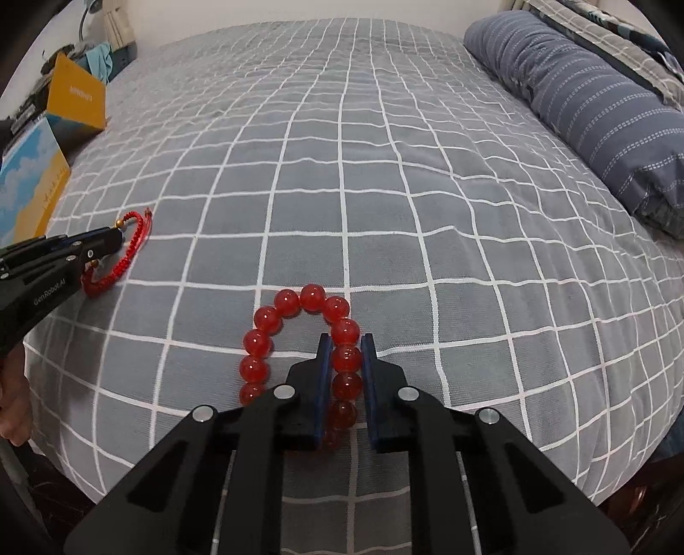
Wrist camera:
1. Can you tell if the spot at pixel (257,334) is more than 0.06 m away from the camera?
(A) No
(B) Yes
(B)
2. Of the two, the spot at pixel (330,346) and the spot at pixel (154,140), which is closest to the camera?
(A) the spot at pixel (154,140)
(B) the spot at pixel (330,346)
(B)
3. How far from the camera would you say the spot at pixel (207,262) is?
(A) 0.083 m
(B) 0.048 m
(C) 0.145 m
(C)
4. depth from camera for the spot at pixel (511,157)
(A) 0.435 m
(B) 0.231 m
(B)
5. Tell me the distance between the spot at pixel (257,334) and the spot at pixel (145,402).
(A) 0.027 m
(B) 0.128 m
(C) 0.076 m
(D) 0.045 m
(C)
